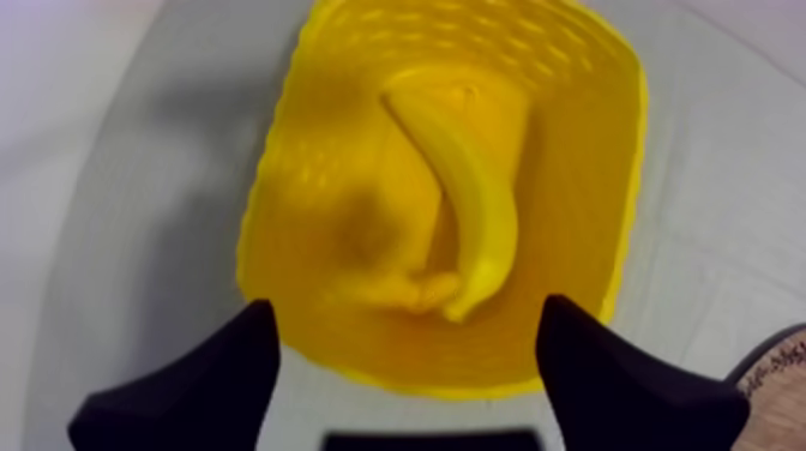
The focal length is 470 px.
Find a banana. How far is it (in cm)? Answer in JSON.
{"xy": [476, 187], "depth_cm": 31.1}
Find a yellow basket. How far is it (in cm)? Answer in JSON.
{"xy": [524, 62], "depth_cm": 30.0}
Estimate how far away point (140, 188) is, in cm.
34.1
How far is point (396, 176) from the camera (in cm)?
32.1
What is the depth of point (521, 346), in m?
0.24
